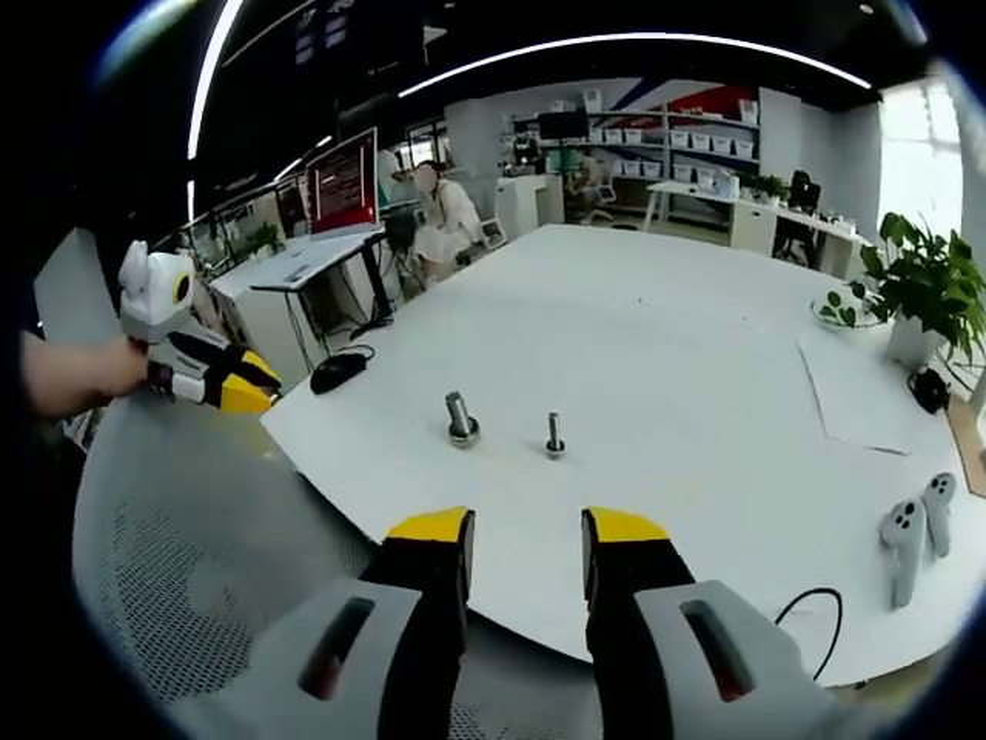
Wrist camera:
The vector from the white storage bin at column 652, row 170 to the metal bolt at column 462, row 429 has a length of 5.830 m.
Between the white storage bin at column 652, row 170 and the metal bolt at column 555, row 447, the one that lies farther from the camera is the white storage bin.
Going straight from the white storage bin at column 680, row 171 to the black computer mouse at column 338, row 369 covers 5.754 m.
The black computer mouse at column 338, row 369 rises 0.027 m from the table.
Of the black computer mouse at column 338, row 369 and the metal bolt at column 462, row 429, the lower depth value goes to the metal bolt.
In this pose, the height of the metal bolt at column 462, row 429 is 0.066 m.
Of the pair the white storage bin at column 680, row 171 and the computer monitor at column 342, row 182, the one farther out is the white storage bin.
